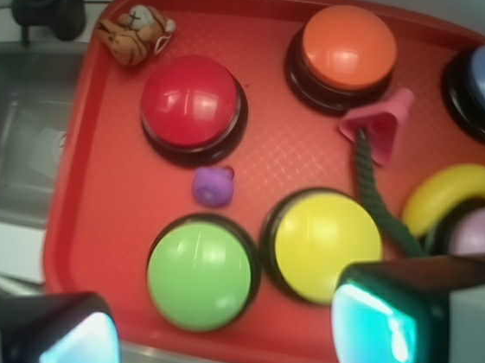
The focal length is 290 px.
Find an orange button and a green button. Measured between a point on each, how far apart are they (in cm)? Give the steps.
Orange button: at (349, 47), depth ~ 19.9 cm
Green button: at (198, 268), depth ~ 18.6 cm
Difference across the image ~ 18.9 cm
Depth difference = 19.9 - 18.6 = 1.3 cm
Total distance = sqrt(difference across the image**2 + depth difference**2) = sqrt(18.9**2 + 1.3**2) = 18.9 cm
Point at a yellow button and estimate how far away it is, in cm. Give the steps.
Location: (327, 233)
Edges: (283, 278), (363, 208)
Apparent size = sqrt((363 - 283)**2 + (278 - 208)**2) = 106 px
Real size ~ 7.0 cm
Depth = focal length * real size / apparent size = 290 * 7.0 / 106 = 19.2 cm
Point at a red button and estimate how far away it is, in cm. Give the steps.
Location: (190, 95)
Edges: (142, 101), (237, 101)
Apparent size = 237 - 142 = 95 px
Real size ~ 6.9 cm
Depth = focal length * real size / apparent size = 290 * 6.9 / 95 = 21.1 cm
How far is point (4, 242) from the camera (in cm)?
23.8
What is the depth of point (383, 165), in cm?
22.0
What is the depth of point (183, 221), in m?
0.203
